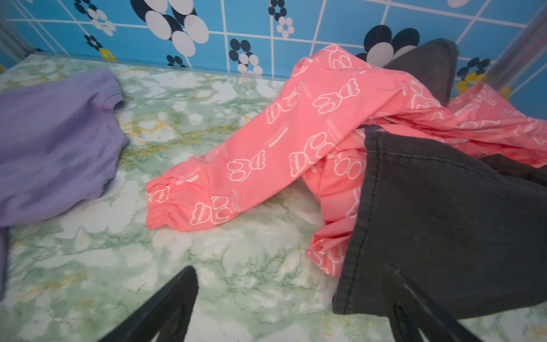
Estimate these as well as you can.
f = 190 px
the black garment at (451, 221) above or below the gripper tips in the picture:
above
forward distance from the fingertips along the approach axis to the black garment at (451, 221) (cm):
7.4
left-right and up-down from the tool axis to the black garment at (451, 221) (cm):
15.4 right and 3.6 down
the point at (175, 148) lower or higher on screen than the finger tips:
higher
